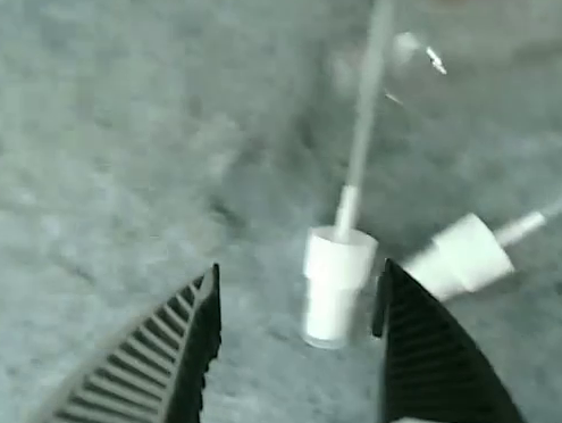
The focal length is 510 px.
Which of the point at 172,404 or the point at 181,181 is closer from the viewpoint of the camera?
the point at 172,404

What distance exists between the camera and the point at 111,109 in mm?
214

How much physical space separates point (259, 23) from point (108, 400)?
0.160 meters

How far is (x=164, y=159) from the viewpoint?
0.685ft

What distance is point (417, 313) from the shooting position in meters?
0.113

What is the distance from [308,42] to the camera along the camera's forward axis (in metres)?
0.201

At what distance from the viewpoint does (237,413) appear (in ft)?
0.647

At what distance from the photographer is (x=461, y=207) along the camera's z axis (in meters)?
0.188

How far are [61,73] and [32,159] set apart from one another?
0.127 feet

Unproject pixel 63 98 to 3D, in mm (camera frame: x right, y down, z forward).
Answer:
(-92, -48, 218)

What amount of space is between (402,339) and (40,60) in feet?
0.641

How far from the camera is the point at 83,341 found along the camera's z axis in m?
0.210

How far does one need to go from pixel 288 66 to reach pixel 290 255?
7.4cm

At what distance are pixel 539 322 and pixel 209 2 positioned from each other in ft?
0.570

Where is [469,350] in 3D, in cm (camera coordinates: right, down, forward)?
(3.7, 2.7, 10.1)

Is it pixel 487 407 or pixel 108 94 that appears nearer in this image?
pixel 487 407

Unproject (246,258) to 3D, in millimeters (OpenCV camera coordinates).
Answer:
(-13, 19, 201)

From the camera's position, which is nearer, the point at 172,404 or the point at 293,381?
the point at 172,404

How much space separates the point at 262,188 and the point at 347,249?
0.046 meters

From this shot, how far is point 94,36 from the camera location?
217 millimetres

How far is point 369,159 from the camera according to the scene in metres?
0.194
